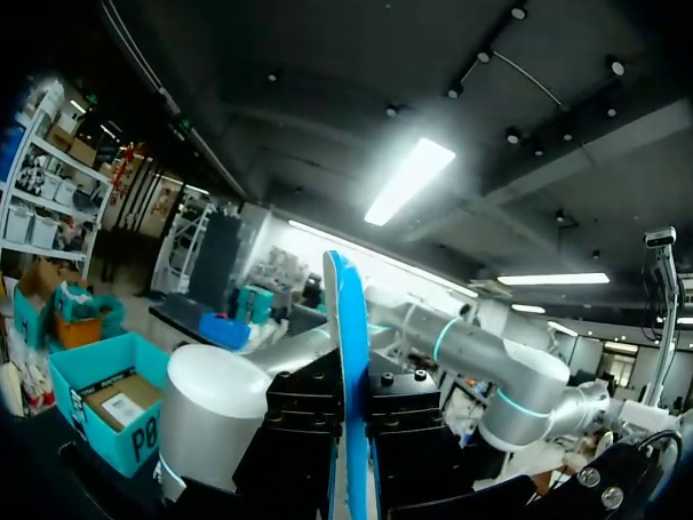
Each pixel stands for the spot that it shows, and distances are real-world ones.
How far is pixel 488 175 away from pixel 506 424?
98.38 inches

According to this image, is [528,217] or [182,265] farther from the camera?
[182,265]

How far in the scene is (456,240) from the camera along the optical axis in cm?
375.8

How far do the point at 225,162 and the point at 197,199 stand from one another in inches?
30.60

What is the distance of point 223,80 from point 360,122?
1.727 metres

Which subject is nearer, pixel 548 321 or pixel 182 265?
pixel 182 265

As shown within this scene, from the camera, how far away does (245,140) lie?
3078 mm

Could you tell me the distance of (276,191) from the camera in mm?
4421

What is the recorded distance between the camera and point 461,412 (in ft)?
6.452

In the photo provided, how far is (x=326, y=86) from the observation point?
184.5cm

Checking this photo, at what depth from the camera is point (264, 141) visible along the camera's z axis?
3.002 m

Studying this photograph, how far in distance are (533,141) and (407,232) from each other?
2.576m

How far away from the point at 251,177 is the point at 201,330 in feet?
10.621

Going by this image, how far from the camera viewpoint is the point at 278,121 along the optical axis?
8.192 feet

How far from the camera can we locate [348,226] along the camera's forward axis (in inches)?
172.33

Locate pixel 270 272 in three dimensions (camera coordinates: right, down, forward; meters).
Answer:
(-1.389, 0.226, 4.274)

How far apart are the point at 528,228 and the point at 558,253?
0.850 metres

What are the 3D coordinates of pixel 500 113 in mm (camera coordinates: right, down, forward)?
(1219, -1186, 1381)

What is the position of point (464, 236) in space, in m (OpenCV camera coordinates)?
(1.866, -0.388, 3.494)

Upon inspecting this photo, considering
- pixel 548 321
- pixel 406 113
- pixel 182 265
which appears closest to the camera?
pixel 406 113

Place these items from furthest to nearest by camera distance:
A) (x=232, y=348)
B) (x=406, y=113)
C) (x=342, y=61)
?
(x=406, y=113), (x=342, y=61), (x=232, y=348)

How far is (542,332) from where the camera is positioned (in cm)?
418.9

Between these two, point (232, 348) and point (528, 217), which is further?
point (528, 217)
